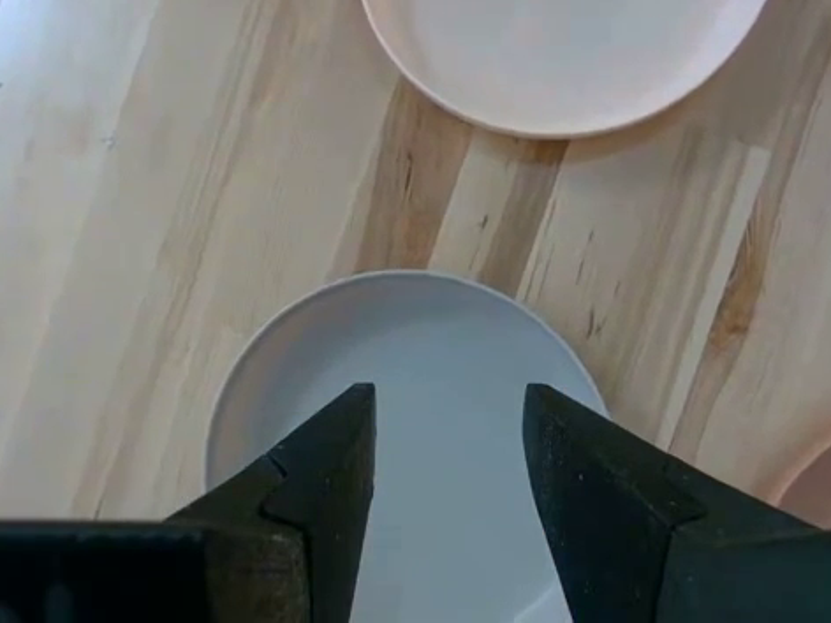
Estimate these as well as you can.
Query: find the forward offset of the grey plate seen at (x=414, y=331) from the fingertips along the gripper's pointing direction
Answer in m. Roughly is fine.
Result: Moving straight along its axis, the tool tip reaches the level of the grey plate seen at (x=414, y=331) after 0.16 m.
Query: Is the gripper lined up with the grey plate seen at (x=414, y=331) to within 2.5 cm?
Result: nope
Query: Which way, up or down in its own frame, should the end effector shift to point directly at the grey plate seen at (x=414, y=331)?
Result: In the gripper frame, pointing straight at the grey plate seen at (x=414, y=331) requires the gripper to move down.
